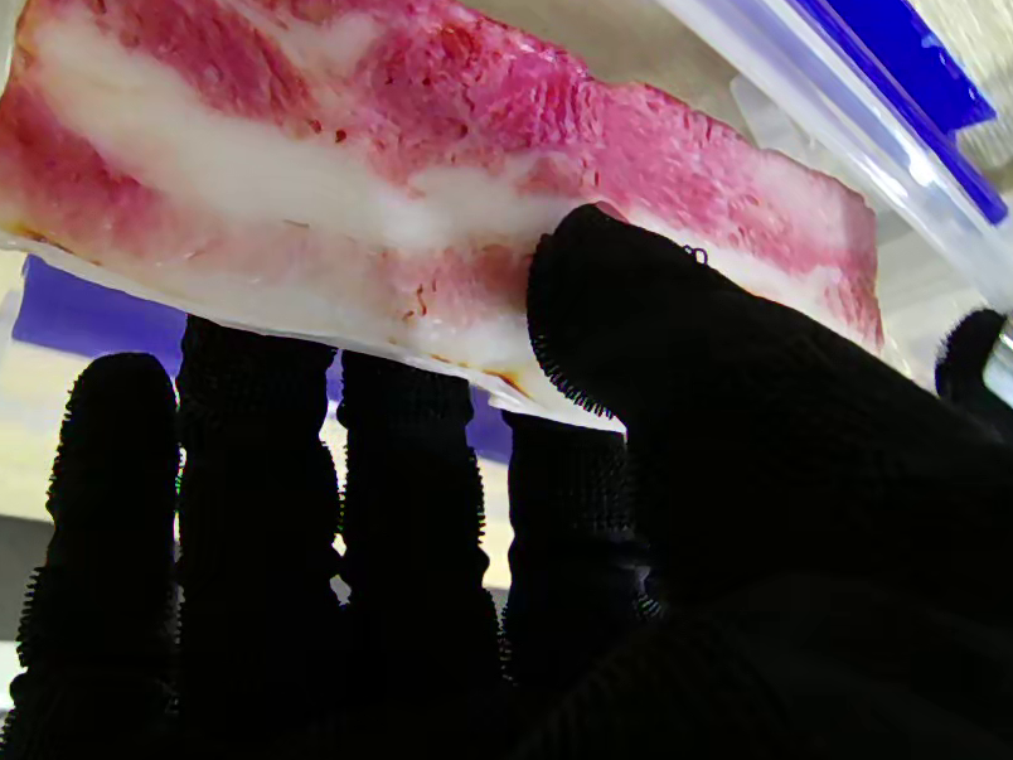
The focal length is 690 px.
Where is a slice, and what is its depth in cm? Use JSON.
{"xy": [296, 148], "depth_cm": 9.2}
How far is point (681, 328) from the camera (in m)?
0.07
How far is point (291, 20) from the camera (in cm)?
9.2
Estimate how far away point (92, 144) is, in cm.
8.6
